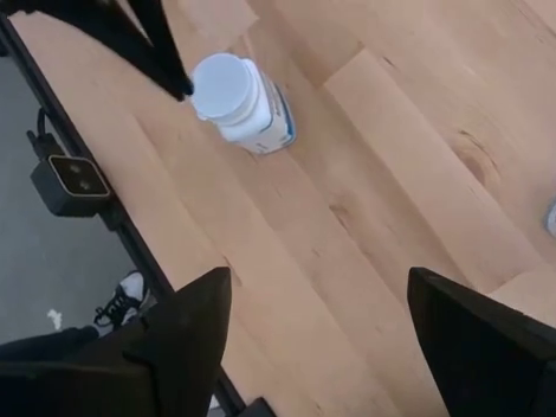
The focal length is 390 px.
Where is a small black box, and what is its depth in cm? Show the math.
Pixel: (66, 177)
Edge pixels: (52, 155), (89, 216)
Size in pixels = √((89 - 52)² + (216 - 155)²) = 71 px
Actual size ≈ 5.7 cm
Depth = focal length · actual size / size in pixels = 390 · 5.7 / 71 = 31.3 cm
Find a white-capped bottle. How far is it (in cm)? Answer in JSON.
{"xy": [237, 100], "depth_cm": 21.8}
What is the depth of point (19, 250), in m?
1.491
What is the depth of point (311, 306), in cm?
29.4
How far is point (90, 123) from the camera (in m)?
0.364
